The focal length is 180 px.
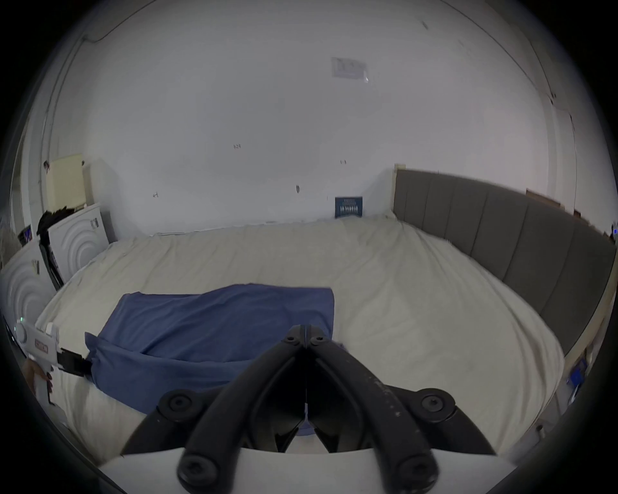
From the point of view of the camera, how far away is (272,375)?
0.198ft

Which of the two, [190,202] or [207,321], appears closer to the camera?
[207,321]

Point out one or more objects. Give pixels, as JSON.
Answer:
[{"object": "grey headboard", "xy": [501, 240]}]

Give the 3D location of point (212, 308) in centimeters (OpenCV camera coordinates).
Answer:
(-22.3, 14.1, 37.0)

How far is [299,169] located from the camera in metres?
0.986

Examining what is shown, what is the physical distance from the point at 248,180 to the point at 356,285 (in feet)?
2.820

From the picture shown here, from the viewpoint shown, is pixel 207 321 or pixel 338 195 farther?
pixel 338 195

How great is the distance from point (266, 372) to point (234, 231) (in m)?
0.927

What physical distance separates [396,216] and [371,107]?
691 millimetres

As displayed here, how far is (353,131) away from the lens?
2.994 ft

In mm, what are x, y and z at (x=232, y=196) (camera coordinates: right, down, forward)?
(-456, -302, 1005)

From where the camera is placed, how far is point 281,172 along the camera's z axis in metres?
0.981

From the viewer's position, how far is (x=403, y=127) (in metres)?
0.909

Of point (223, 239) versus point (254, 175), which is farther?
point (254, 175)

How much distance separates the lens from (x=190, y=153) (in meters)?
0.857

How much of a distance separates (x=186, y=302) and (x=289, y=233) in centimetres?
54.6

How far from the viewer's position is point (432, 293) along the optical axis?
1.269 feet

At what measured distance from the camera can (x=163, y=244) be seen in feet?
2.513
